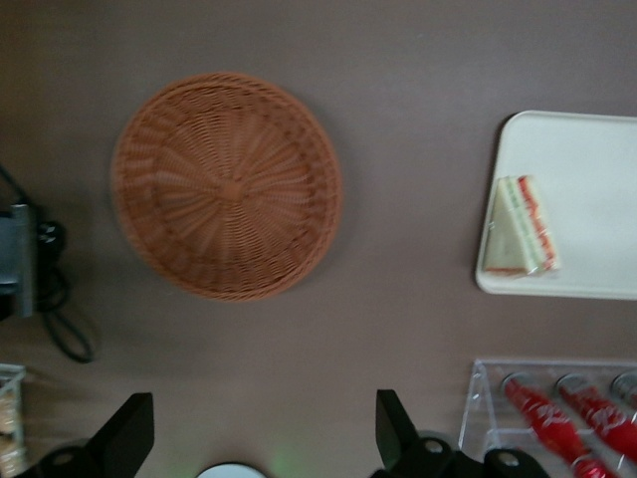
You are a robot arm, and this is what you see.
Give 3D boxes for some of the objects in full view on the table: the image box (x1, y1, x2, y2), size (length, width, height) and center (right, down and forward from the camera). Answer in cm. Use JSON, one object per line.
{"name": "brown wicker basket", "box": [112, 73, 342, 301], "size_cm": [28.2, 28.2, 5.4], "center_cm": [-11.5, -6.3, 52.1]}

